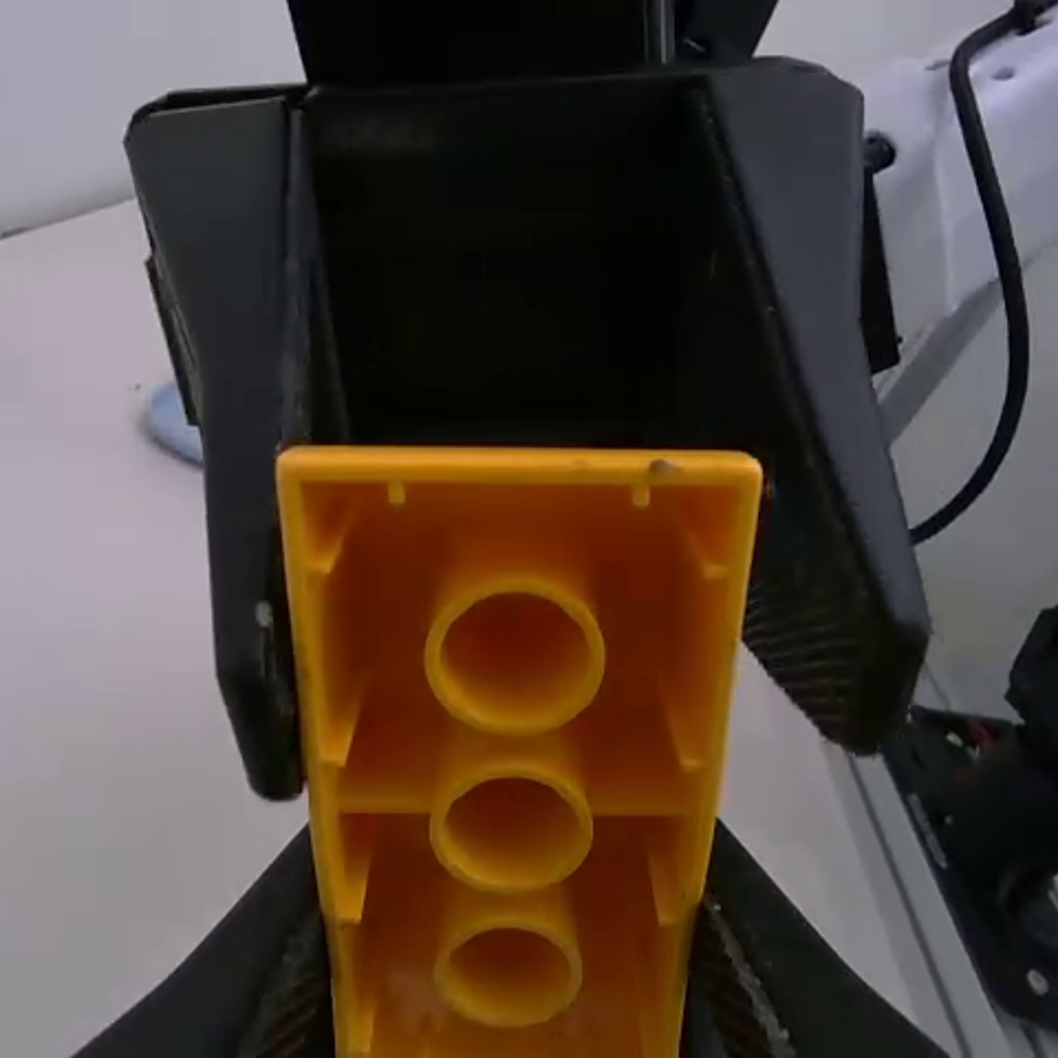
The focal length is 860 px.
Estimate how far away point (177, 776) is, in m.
0.34
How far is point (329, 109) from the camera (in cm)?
10.6
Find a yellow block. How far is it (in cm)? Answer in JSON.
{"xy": [516, 618], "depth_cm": 7.1}
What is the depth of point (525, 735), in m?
0.07
